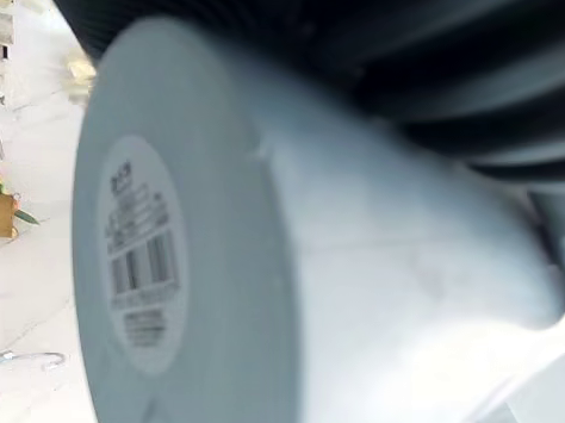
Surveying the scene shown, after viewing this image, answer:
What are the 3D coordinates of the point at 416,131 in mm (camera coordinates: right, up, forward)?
(23, 14, 62)

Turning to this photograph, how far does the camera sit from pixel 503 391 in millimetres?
72

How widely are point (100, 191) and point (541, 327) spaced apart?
98 millimetres

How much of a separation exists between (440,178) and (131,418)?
8.0 cm

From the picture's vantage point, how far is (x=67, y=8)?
7.5 cm

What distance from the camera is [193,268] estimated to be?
0.202 ft

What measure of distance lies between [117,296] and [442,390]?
0.222ft

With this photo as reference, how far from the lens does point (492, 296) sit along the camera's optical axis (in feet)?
0.217

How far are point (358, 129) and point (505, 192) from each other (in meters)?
0.031

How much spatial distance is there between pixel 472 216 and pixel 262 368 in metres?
0.043

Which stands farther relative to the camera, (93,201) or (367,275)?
(93,201)

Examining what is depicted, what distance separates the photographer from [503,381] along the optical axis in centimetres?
7.1

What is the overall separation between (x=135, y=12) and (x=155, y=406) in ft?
0.256

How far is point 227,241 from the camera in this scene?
0.182ft

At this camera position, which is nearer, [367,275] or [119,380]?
[367,275]

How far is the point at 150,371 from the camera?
0.241ft

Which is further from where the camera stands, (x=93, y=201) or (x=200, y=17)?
(x=93, y=201)

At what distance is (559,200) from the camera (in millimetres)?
65

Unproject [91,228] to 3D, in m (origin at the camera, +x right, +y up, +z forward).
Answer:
(-0.047, -0.004, 0.089)

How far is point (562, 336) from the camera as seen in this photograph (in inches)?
3.06

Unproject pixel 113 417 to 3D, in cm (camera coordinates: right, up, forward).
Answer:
(-3.9, -4.8, 8.5)
